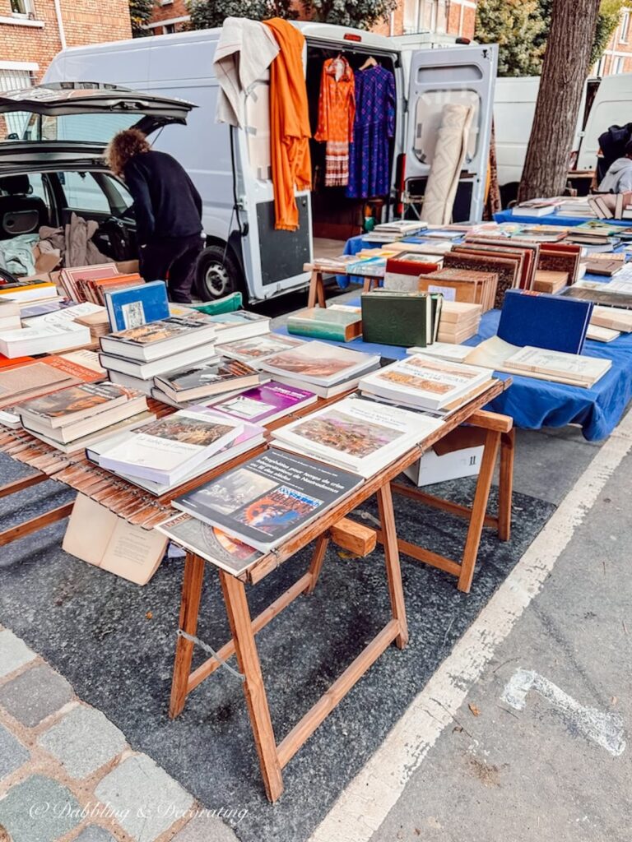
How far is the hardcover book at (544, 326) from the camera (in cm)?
233.2
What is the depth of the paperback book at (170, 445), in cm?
143.4
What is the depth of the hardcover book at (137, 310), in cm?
219.3
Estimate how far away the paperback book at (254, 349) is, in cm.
222.1
